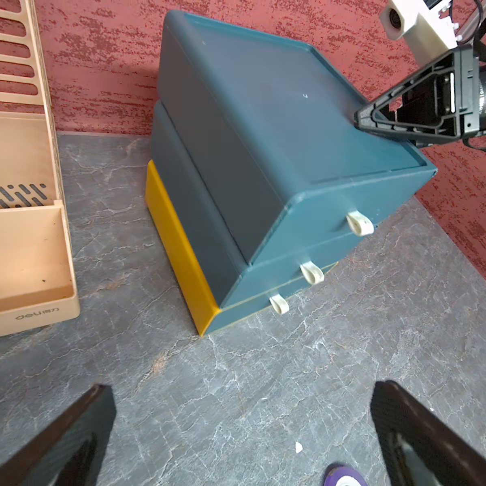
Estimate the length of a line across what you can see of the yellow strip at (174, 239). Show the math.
True size ≈ 19.1 cm
Endpoints: (147, 176), (210, 323)
Size in pixels = √((210 - 147)² + (323 - 176)²) = 160 px
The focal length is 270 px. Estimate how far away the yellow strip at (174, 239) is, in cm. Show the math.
Distance from the camera = focal length × true size / size in pixels = 270 × 19.1 / 160 = 32.2 cm
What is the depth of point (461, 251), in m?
0.709
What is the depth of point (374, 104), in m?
0.238
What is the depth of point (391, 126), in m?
0.241
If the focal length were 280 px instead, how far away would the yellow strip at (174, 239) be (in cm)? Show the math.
Distance from the camera = focal length × true size / size in pixels = 280 × 19.1 / 160 = 33.4 cm
